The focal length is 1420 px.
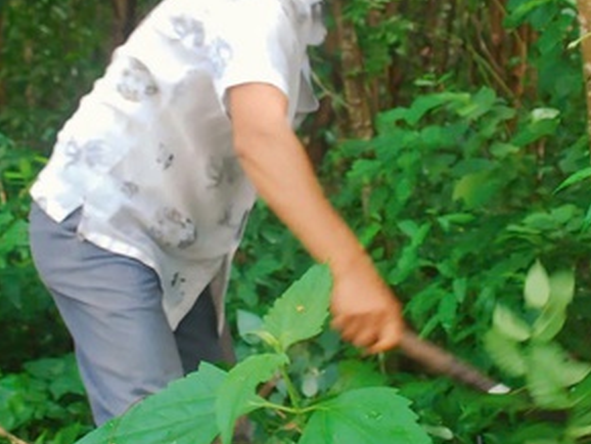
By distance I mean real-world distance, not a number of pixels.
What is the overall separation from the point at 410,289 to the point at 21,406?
106 cm

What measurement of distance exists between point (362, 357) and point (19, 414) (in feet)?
3.84

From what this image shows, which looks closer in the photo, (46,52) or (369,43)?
(369,43)

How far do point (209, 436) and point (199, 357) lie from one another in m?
1.55

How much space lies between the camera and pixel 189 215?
270 cm

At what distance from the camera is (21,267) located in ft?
12.6

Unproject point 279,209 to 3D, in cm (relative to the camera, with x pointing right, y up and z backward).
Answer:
(-3, 2, -227)

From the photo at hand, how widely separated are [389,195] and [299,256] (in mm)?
745

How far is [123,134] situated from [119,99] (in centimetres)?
7

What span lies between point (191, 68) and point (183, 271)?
16.5 inches

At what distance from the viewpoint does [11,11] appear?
558cm

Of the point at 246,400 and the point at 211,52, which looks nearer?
the point at 246,400

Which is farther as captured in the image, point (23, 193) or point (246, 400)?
point (23, 193)

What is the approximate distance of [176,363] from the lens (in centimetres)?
268

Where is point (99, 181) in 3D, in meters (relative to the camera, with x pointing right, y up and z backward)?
(-0.36, 0.08, -2.62)

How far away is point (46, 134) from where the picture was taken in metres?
5.35

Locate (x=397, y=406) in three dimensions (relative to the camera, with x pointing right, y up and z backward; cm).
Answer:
(10, -17, -133)

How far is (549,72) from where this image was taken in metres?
2.82

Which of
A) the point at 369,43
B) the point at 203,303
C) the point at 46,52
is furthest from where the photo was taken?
the point at 46,52

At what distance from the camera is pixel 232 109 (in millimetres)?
2378

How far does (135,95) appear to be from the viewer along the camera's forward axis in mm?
2622

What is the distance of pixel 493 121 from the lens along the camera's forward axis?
119 inches

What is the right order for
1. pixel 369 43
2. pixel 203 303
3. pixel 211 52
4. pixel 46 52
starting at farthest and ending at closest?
pixel 46 52
pixel 369 43
pixel 203 303
pixel 211 52
